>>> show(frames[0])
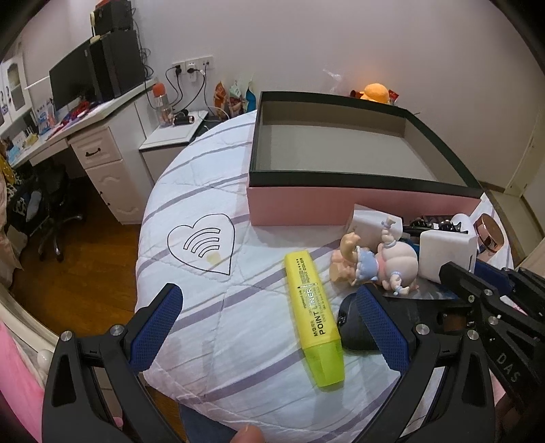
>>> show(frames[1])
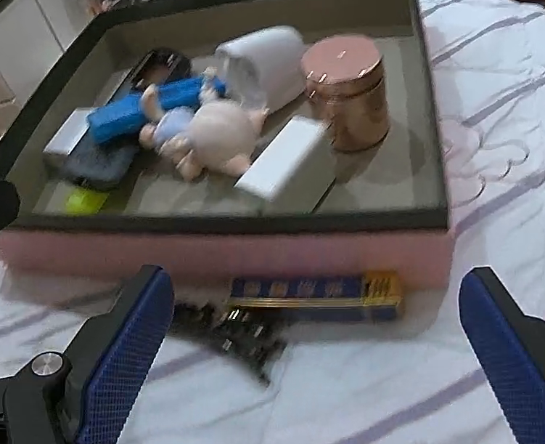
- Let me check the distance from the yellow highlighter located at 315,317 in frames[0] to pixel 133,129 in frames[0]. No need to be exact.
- about 113 centimetres
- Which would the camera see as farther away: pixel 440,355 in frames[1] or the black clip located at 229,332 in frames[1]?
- the black clip located at 229,332 in frames[1]
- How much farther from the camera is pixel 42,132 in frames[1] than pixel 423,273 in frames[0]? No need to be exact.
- 17 centimetres
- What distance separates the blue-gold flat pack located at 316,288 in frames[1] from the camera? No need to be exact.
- about 20 centimetres
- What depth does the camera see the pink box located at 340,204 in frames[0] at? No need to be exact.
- about 17 centimetres
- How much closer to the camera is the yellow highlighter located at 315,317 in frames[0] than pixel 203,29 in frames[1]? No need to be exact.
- 23 centimetres
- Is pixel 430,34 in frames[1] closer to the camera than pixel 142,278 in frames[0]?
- no
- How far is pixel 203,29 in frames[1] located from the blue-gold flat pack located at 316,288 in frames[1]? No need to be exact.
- about 26 centimetres
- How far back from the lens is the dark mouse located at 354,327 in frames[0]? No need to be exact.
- about 12 centimetres
